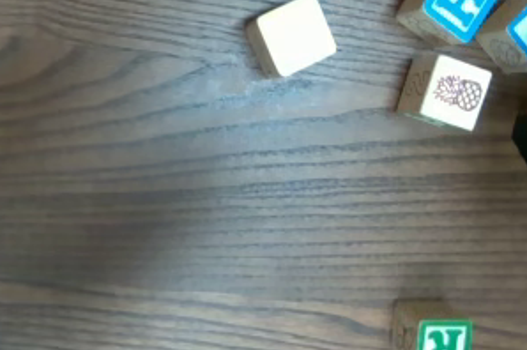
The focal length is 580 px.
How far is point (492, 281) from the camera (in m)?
0.330
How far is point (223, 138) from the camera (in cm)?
29.7
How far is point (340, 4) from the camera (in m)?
0.297
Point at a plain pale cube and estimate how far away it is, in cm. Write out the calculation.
Position in the image: (294, 36)
Opposite edges: (254, 54), (327, 21)
Apparent span = √((327 − 254)² + (54 − 21)²) = 80 px
Real span ≈ 3.7 cm
Distance from the camera = focal length × real span / apparent span = 580 × 3.7 / 80 = 26.8 cm
